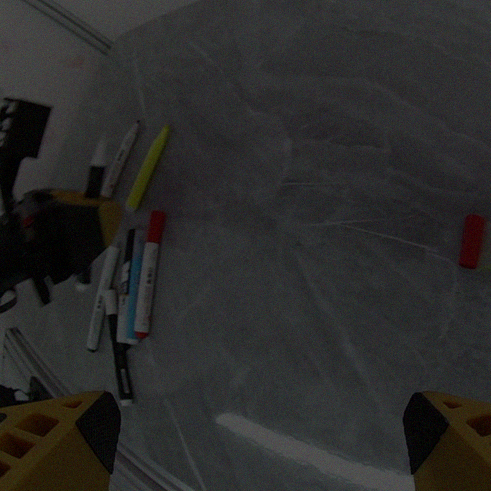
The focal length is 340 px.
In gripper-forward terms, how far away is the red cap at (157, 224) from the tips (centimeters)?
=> 28.9
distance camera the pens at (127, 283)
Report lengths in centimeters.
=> 37.7
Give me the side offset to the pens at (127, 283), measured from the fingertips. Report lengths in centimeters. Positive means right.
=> -15.7
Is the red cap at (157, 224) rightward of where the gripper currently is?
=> nope
